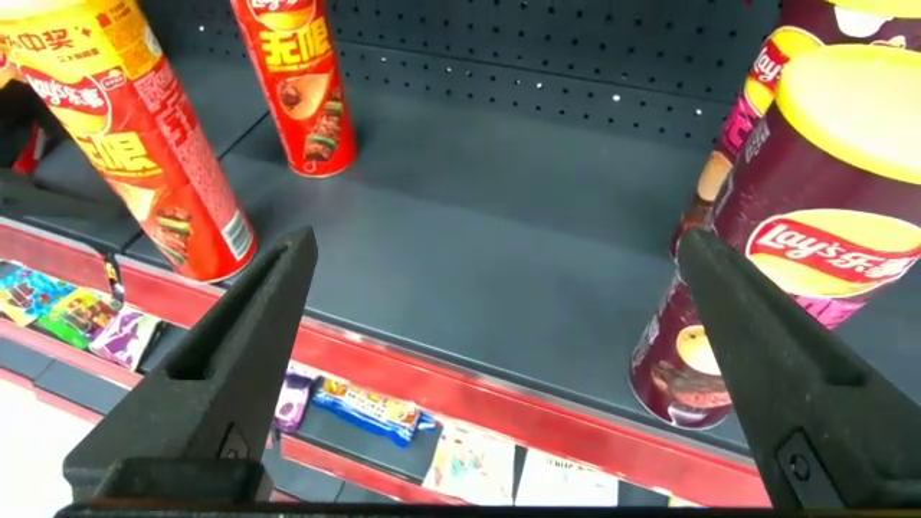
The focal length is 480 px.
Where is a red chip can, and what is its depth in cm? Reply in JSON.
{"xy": [81, 43], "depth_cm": 21.6}
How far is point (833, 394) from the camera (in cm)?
7.5
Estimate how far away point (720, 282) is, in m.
0.107
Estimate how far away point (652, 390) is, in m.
0.269
